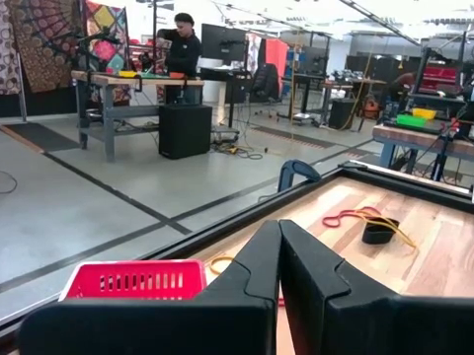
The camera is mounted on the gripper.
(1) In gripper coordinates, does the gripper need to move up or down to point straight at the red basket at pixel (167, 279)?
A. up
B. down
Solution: B.
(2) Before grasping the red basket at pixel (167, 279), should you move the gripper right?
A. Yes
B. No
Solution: B.
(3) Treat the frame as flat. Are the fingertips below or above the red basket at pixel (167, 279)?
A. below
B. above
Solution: B.
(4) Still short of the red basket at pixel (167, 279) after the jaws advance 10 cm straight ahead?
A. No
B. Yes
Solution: B.
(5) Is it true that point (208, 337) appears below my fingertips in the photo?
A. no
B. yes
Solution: B.
